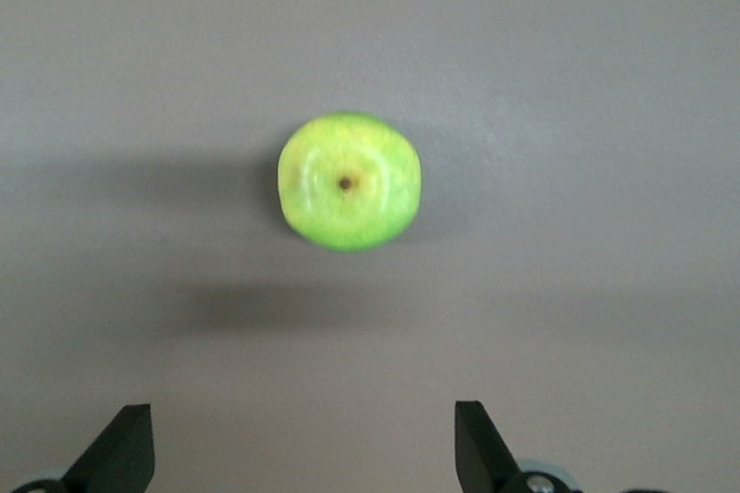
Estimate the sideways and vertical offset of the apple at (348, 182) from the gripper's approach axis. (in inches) You'd move 0.7 in to the right and 2.7 in up.
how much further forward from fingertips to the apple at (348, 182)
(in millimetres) 110 mm ahead.
